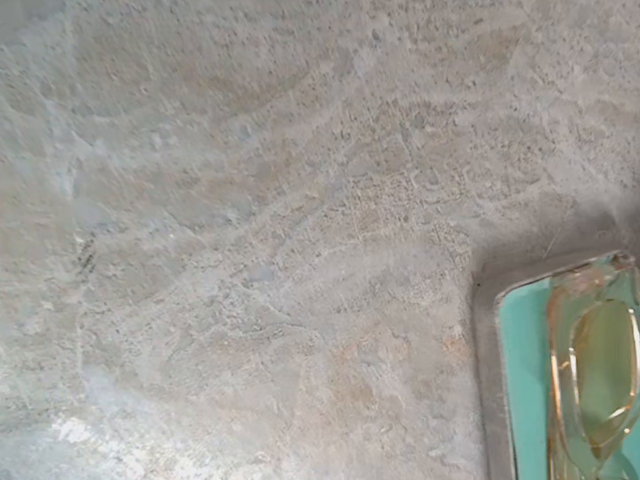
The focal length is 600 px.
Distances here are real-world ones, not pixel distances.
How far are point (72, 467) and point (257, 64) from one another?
0.399 feet

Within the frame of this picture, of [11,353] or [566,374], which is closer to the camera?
[11,353]

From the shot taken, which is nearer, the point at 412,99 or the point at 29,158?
the point at 29,158

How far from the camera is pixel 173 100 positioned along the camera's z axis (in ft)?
0.58

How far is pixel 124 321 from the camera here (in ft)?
0.61

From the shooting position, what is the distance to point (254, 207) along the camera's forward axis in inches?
7.39

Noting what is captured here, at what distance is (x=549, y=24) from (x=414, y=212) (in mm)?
78

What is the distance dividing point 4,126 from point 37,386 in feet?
0.22

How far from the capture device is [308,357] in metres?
0.20

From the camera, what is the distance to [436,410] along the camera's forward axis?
8.58 inches

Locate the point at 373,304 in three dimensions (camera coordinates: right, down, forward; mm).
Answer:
(19, 21, 203)

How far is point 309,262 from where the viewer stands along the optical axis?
195mm

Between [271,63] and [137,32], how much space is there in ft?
0.11

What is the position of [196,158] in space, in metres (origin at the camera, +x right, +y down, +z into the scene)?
(-0.033, -0.021, 0.182)

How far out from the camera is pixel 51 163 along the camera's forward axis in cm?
17.3

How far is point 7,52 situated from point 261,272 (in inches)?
3.19

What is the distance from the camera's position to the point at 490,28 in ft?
0.64

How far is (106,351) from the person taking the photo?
0.19 m

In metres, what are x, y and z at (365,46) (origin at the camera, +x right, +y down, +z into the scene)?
(0.015, -0.055, 0.186)

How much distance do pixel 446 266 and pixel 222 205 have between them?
7.7 centimetres
